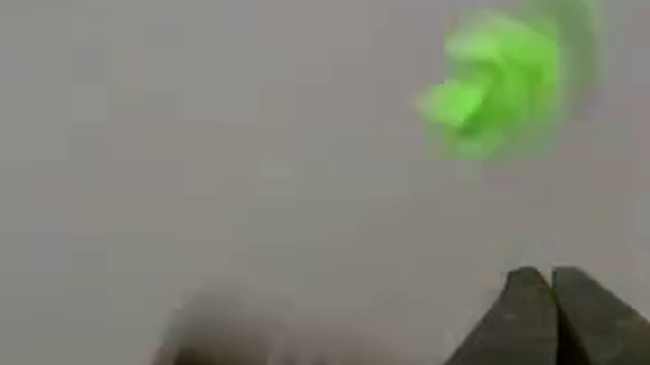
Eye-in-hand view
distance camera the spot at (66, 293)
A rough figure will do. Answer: 22 centimetres
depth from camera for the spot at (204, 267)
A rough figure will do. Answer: 23 centimetres
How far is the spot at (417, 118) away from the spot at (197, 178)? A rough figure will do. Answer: 7 centimetres
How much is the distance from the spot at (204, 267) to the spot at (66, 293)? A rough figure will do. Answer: 4 centimetres
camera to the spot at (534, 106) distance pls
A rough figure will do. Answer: 25 centimetres
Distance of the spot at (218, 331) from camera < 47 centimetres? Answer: Yes
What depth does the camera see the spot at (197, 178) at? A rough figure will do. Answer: 24 centimetres
